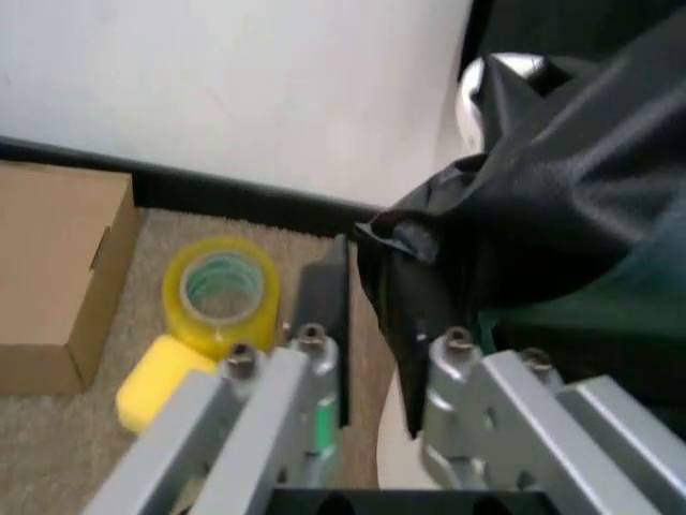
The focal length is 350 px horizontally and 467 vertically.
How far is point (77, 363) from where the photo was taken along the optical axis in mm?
305

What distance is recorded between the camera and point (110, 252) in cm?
36.9

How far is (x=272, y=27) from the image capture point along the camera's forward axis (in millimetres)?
377

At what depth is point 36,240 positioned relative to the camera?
0.337 meters

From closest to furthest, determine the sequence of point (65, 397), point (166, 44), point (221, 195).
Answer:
1. point (65, 397)
2. point (166, 44)
3. point (221, 195)

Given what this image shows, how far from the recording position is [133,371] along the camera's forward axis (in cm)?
31.6

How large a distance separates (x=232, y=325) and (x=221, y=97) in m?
0.206

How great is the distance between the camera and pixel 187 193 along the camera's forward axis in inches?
18.51

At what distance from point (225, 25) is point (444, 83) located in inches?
10.00

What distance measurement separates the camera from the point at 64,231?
352 millimetres

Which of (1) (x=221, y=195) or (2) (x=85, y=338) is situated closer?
(2) (x=85, y=338)

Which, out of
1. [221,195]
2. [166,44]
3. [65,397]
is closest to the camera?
[65,397]

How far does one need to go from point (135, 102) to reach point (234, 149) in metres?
0.118

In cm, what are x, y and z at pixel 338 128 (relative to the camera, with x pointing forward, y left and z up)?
(43.9, 0.4, 12.4)

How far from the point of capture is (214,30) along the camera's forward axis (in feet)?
1.234

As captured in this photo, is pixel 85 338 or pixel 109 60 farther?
pixel 109 60

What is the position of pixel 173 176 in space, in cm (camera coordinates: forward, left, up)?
(45.8, 22.2, 8.2)

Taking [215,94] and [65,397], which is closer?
[65,397]

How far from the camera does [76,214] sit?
367 mm

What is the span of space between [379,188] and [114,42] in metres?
0.338

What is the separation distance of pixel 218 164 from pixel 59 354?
0.238 meters

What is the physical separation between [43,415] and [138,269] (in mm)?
150

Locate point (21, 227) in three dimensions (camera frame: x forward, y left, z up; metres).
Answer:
(0.341, 0.315, 0.024)
